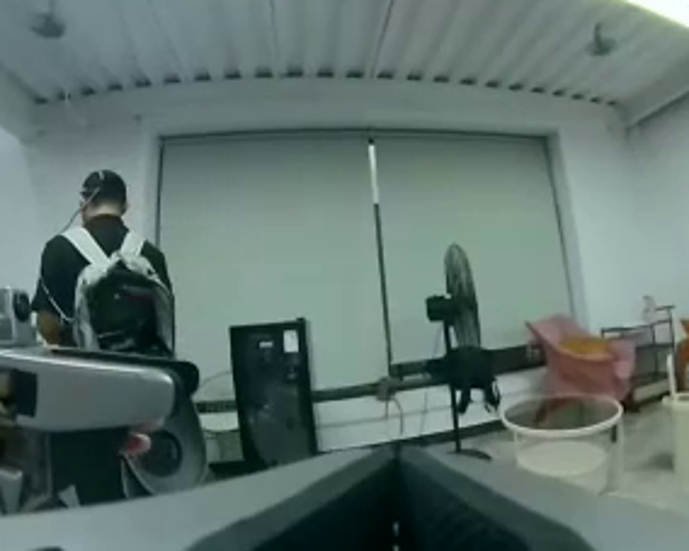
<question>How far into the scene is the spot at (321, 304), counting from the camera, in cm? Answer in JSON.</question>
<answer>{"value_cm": 287.0}</answer>
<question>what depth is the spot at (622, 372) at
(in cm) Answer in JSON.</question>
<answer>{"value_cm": 210.2}</answer>
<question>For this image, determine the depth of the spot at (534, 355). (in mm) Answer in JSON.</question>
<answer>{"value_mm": 2959}</answer>
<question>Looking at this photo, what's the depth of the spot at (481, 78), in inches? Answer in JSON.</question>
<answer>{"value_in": 107.5}</answer>
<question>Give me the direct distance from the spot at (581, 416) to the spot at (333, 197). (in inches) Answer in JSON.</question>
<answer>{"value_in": 92.1}</answer>
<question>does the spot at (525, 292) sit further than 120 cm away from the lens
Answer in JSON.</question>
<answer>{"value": true}</answer>
